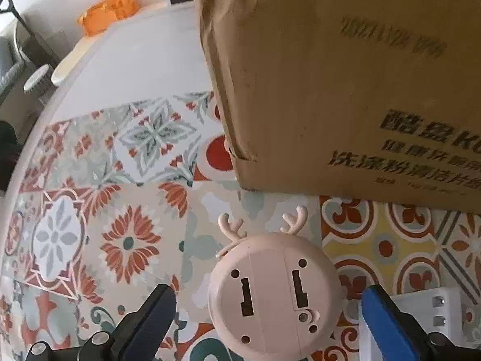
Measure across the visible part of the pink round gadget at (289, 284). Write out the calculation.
Actual size ~ 6.7 cm
Opposite edges: (208, 293), (339, 280)
Size in the image = sqrt((339 - 208)**2 + (293 - 280)**2) = 132 px
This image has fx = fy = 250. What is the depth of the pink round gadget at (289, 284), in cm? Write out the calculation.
Distance = focal length * actual size / size in the image = 250 * 6.7 / 132 = 12.7 cm
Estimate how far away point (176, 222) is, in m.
0.168
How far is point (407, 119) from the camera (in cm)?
8.3
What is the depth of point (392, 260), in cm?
15.5
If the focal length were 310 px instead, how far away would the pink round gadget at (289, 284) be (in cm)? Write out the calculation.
Distance = focal length * actual size / size in the image = 310 * 6.7 / 132 = 15.7 cm
